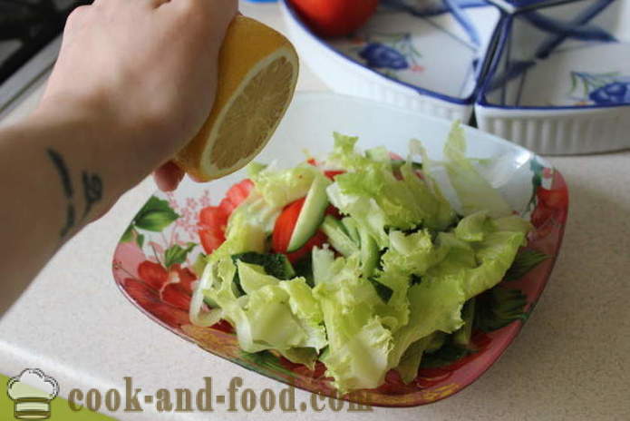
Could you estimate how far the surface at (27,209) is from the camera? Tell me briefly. Around 44.4 centimetres.
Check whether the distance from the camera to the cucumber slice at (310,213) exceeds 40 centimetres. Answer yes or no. yes
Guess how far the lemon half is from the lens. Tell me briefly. Approximately 51.7 centimetres.
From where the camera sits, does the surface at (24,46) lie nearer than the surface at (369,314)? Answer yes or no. no
